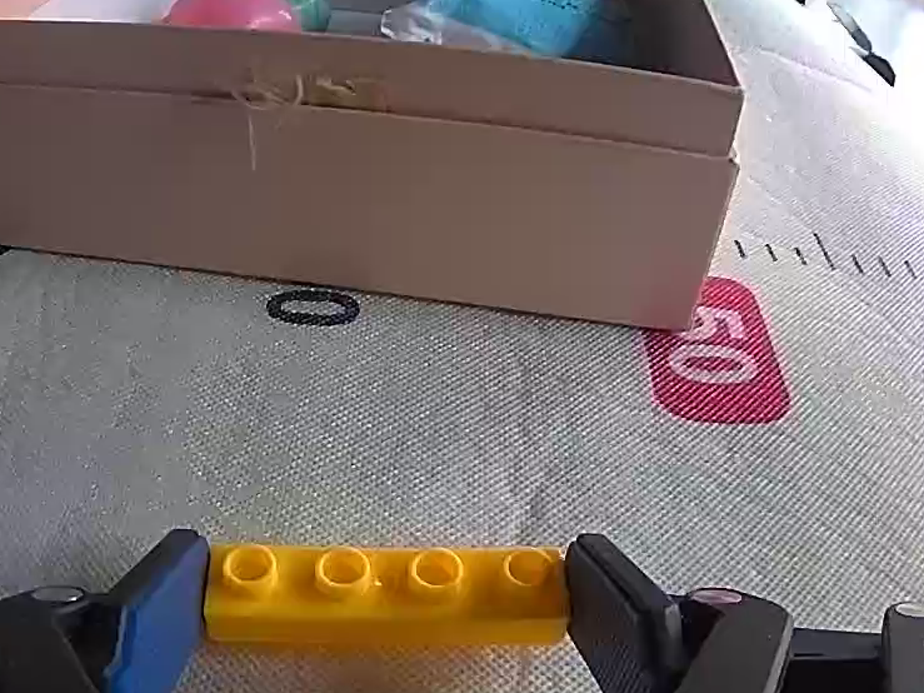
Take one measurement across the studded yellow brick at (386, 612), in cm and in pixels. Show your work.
True span ≈ 1.5 cm
Opposite edges: (386, 651), (387, 548)
Span in the image = √((387 − 386)² + (651 − 548)²) = 103 px
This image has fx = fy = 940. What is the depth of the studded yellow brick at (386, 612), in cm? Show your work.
Distance = focal length × true span / span in the image = 940 × 1.5 / 103 = 13.7 cm
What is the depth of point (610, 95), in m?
0.197
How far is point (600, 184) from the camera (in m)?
0.209
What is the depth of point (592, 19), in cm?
28.0
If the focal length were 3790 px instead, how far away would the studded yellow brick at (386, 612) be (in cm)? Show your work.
Distance = focal length × true span / span in the image = 3790 × 1.5 / 103 = 55.2 cm
